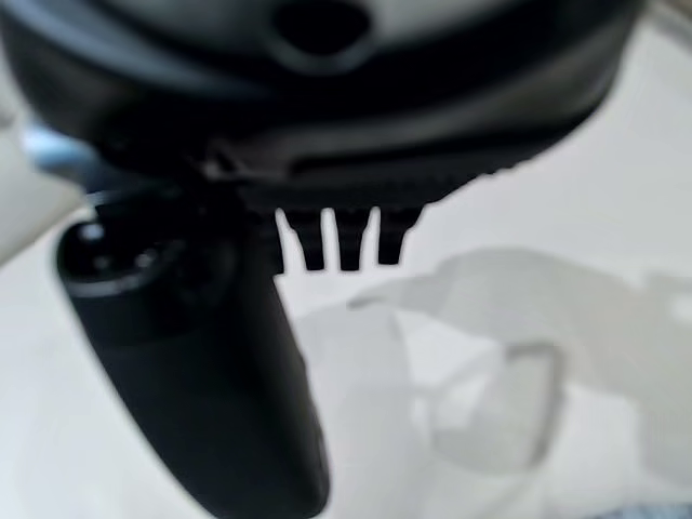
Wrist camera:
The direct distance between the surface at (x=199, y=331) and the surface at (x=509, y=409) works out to 17.5 cm.
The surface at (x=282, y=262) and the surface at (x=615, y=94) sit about 22.5 cm from each other.
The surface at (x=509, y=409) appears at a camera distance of 17.7 cm.
